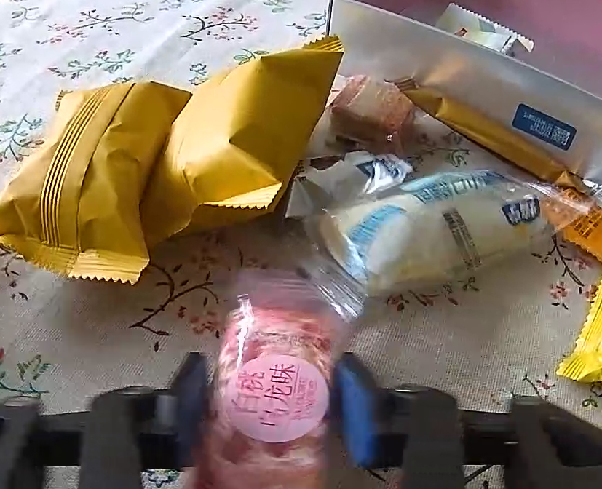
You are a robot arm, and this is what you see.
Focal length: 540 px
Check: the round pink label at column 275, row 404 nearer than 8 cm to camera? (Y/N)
N.
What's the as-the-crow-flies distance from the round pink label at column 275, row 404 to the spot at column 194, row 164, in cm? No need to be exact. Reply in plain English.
The spot at column 194, row 164 lies at a distance from the round pink label at column 275, row 404 of about 9 cm.
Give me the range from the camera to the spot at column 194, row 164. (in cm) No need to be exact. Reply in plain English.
Seen from the camera, the spot at column 194, row 164 lies at a depth of 18 cm.
